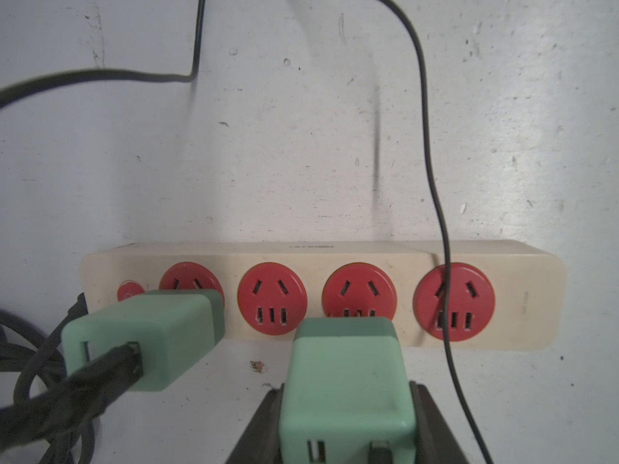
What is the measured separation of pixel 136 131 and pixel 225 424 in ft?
0.65

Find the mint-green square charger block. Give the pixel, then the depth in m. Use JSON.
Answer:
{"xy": [349, 383], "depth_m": 0.077}

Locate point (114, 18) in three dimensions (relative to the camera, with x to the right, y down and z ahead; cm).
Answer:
(-11.0, -11.3, 15.9)

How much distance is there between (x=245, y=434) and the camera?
0.07m

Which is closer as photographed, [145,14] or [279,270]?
[279,270]

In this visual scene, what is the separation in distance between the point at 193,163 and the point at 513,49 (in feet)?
0.58

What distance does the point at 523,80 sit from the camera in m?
0.13

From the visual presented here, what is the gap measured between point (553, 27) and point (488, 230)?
0.09m

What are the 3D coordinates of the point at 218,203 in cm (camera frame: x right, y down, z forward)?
(-5.6, -1.6, 16.7)

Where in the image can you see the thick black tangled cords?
(24,386)

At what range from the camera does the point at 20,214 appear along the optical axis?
194 millimetres

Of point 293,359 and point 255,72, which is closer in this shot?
point 293,359

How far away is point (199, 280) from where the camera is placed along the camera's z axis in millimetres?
139

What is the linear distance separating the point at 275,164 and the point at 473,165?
0.352 ft

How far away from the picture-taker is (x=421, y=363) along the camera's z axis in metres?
0.16

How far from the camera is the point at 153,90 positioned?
162 mm

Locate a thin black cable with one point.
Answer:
(425, 115)

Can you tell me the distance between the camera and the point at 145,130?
167mm

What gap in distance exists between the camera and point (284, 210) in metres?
0.16

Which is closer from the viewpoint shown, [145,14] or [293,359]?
[293,359]
